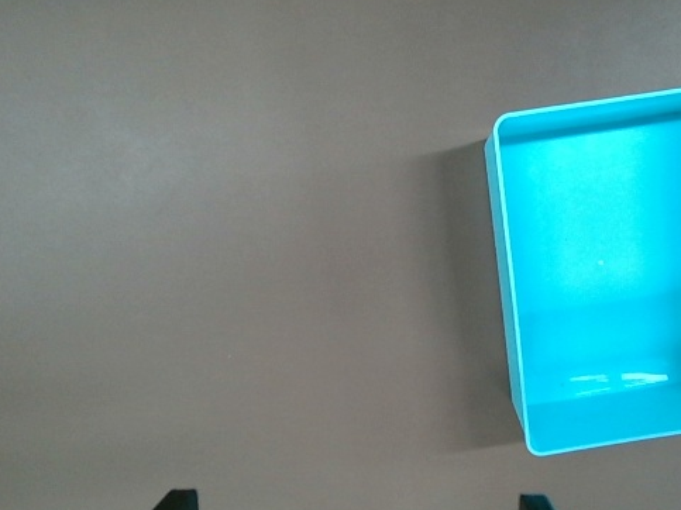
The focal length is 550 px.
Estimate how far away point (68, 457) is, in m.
0.620
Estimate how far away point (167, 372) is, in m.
0.605
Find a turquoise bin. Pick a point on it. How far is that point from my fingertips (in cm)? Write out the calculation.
Where the fingertips would meet: at (363, 503), depth ≈ 16.4 cm
Turquoise bin: at (629, 200), depth ≈ 58.5 cm
Ahead = object depth − fingertip depth = 58.5 − 16.4 = 42.1 cm
Right of the fingertips ≈ 25.8 cm
Down from the fingertips ≈ -17.2 cm
Total distance = √(ahead² + right² + down²) = √(42.1² + 25.8² + (-17.2)²) = 52.3 cm
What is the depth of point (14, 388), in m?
0.604
